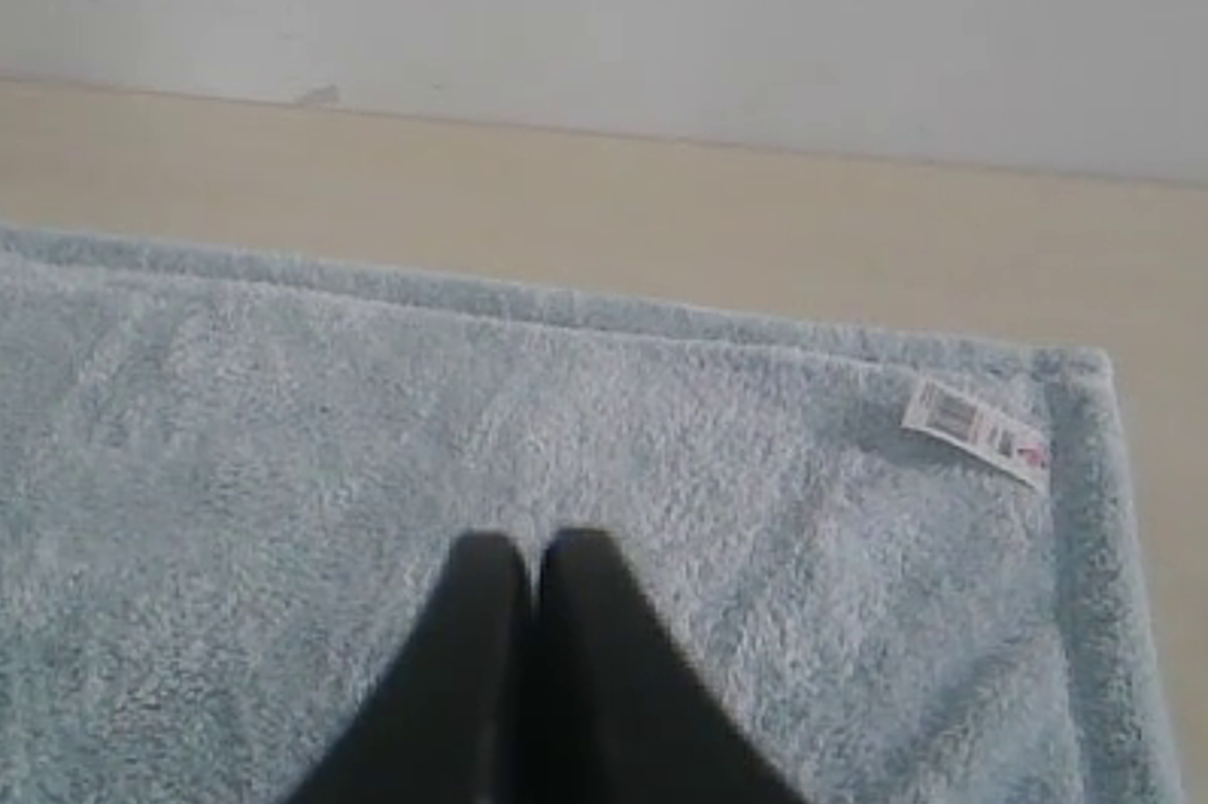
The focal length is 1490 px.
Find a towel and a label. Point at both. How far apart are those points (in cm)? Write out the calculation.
Towel: pixel (34, 577), depth ≈ 41.5 cm
Label: pixel (981, 429), depth ≈ 47.6 cm
Gap in the image plane ≈ 28.1 cm
Depth gap = 47.6 − 41.5 = 6.1 cm
Straight-line distance = √(gap in the image plane² + depth gap²) = √(28.1² + 6.1²) = 28.8 cm
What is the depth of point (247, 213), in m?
0.624
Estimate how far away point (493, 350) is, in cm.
52.2
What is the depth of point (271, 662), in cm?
38.9
